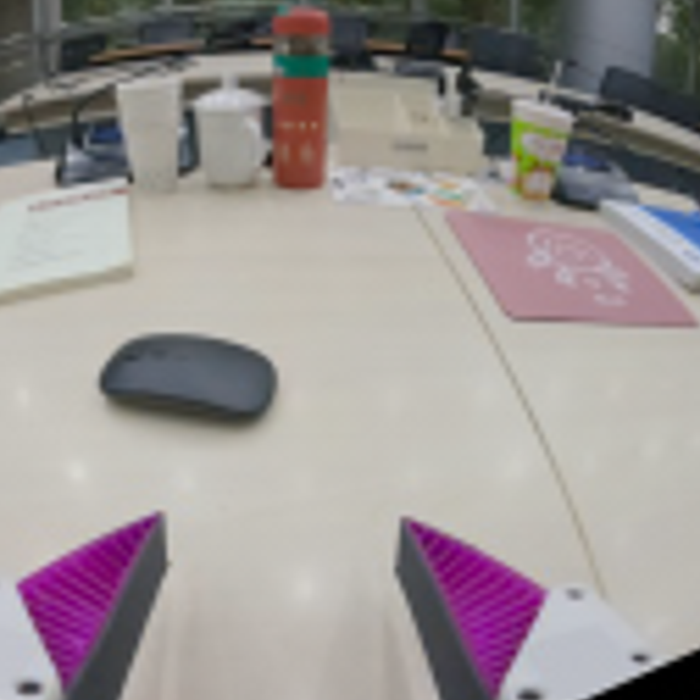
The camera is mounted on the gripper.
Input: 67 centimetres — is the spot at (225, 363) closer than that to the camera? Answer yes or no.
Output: yes
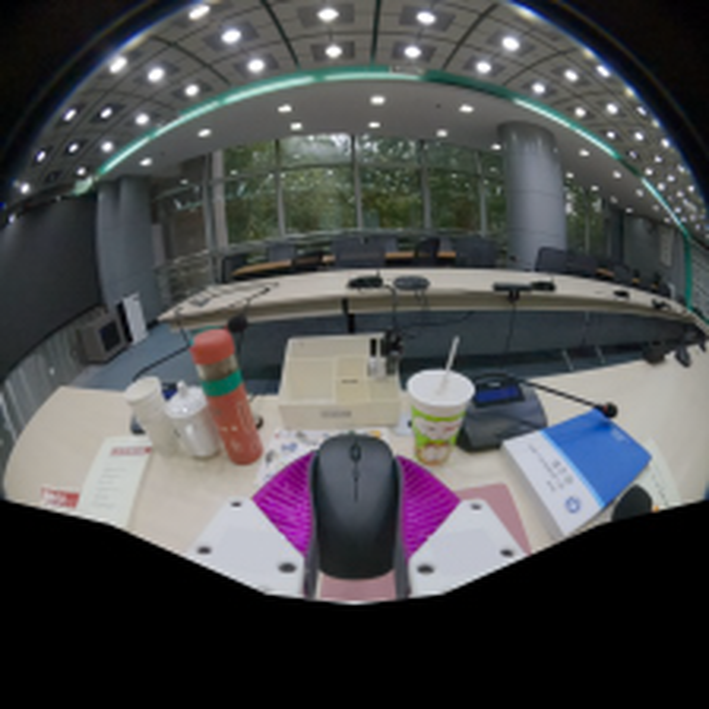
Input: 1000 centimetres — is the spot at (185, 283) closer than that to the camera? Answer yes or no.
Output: yes
